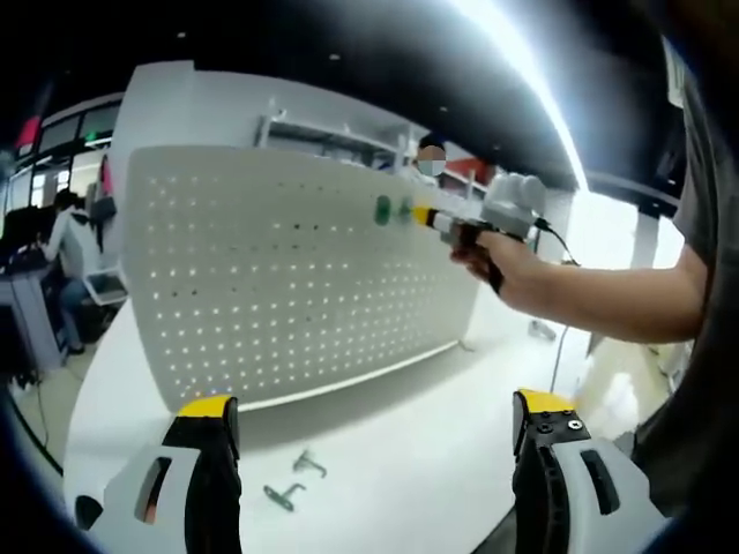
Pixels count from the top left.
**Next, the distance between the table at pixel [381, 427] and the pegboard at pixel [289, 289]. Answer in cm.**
25.6 cm

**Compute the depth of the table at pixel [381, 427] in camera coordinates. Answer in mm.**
341 mm

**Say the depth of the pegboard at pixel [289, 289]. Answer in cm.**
30.7 cm

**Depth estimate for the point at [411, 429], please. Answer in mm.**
342 mm

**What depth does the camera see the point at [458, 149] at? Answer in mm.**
3685 mm

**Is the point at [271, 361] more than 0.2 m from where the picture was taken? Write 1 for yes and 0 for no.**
1

